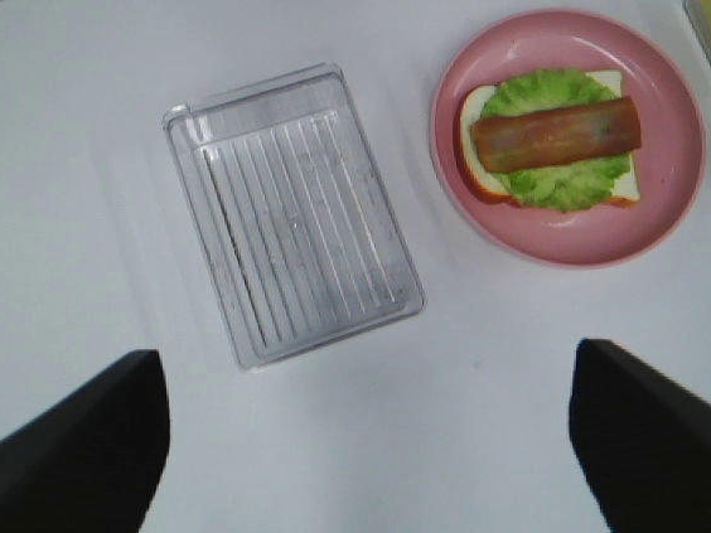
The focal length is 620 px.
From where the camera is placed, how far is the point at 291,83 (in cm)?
49.0

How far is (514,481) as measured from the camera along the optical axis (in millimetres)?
451

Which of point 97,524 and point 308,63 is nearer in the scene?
point 97,524

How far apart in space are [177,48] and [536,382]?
379 mm

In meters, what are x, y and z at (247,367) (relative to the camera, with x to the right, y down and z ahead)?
(-0.078, 0.072, 0.457)

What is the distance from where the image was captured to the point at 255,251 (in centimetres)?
47.0

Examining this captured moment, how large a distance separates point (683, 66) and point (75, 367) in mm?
530

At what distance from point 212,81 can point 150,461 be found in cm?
42.5

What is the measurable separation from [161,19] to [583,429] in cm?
48.4

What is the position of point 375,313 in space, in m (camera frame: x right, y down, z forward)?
(0.015, 0.035, 0.466)

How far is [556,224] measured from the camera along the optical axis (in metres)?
0.476

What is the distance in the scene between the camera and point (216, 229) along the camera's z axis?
0.471 metres

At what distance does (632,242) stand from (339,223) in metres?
0.220

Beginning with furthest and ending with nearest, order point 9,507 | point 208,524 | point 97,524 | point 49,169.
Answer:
point 49,169
point 208,524
point 97,524
point 9,507

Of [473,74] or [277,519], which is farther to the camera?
[473,74]

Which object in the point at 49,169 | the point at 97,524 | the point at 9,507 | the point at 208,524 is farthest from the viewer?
the point at 49,169

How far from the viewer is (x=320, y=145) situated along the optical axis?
0.484 metres

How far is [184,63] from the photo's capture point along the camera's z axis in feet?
1.609

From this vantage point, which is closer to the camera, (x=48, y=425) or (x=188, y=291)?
(x=48, y=425)

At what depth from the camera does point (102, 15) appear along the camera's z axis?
0.493 metres

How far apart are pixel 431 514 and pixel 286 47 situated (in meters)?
0.369

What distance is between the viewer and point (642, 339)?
0.471m

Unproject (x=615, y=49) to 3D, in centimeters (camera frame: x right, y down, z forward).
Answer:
(20.8, -17.3, 48.6)
